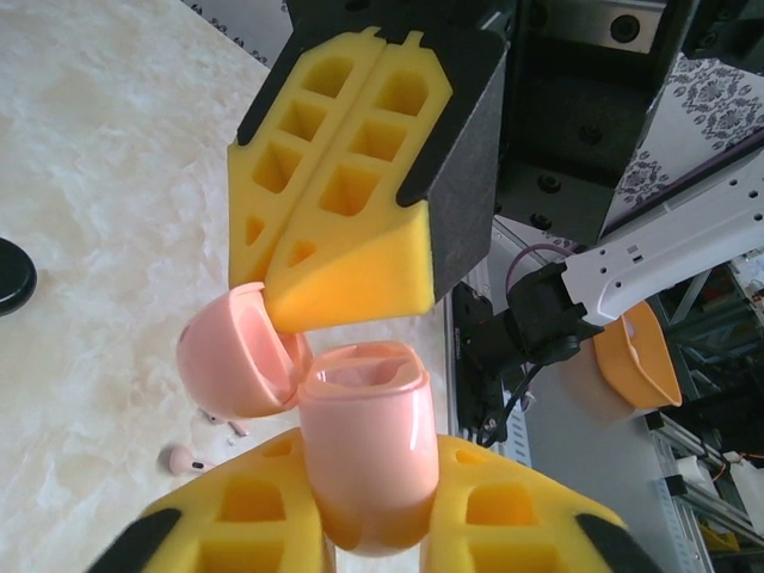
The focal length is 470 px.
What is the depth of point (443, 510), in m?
0.062
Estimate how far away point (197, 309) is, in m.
0.345
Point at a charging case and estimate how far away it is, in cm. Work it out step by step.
Position in the image: (358, 460)
Endpoints: (305, 458), (438, 440)
Size in the image = √((438 - 305)² + (458 - 440)²) = 134 px
Physical size ≈ 1.9 cm
Distance from the camera = focal length · physical size / size in the image = 470 · 1.9 / 134 = 6.7 cm
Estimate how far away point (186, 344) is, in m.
0.088
